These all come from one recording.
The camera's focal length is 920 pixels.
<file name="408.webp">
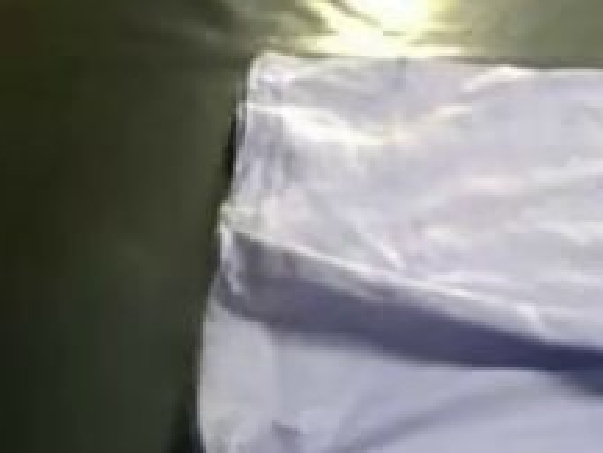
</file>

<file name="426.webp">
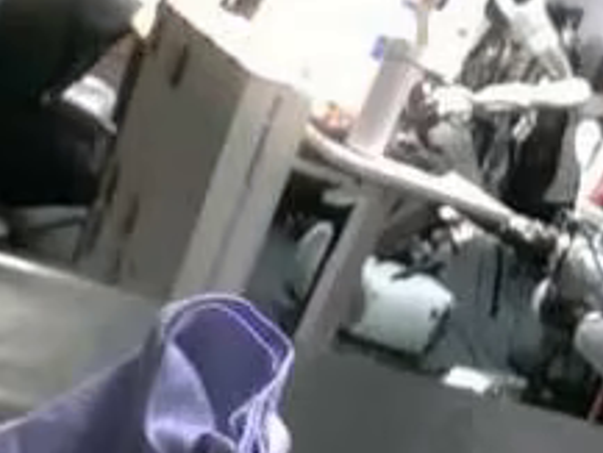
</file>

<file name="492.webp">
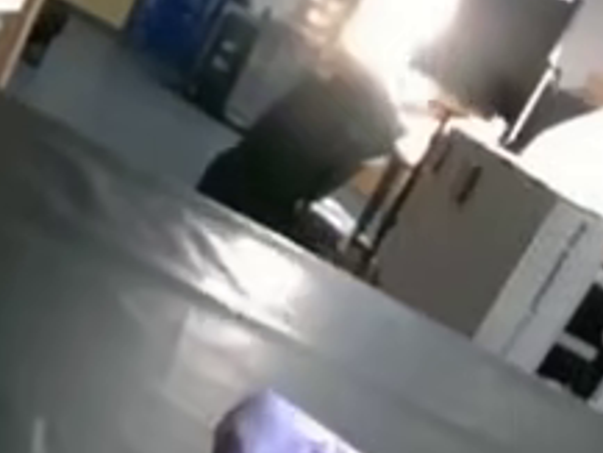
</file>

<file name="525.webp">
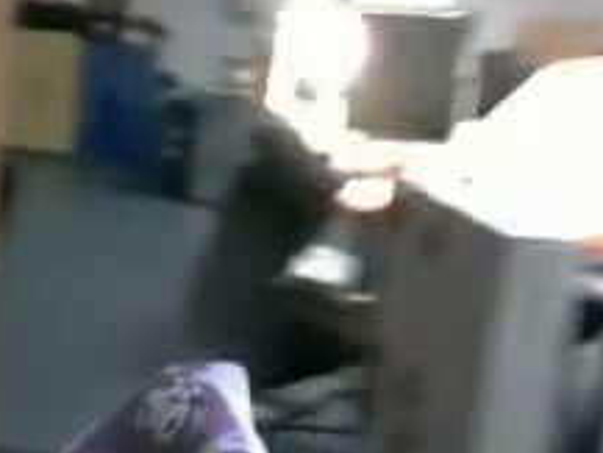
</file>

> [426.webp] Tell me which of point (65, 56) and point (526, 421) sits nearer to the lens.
Point (526, 421) is nearer.
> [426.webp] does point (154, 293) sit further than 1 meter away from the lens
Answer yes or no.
Yes
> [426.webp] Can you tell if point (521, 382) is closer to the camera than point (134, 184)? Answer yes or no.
No
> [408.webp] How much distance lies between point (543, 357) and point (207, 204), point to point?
Approximately 0.145 meters.
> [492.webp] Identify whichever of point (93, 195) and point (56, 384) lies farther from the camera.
Point (93, 195) is deeper.
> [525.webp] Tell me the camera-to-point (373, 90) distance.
The camera is 2.441 meters from point (373, 90).
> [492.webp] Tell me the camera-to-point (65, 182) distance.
Close to 0.485 meters.
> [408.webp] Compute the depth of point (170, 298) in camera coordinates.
Its depth is about 0.315 meters.
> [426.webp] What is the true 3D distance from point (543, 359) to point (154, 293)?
approx 1.363 meters
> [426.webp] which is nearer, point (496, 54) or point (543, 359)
I'd say point (543, 359).
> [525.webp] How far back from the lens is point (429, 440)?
1.685 meters or so.
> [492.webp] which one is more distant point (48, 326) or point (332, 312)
It would be point (332, 312).
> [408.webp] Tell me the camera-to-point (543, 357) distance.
About 0.290 meters from the camera.
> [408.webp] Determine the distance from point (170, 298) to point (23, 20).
Straight line: 0.274 meters.
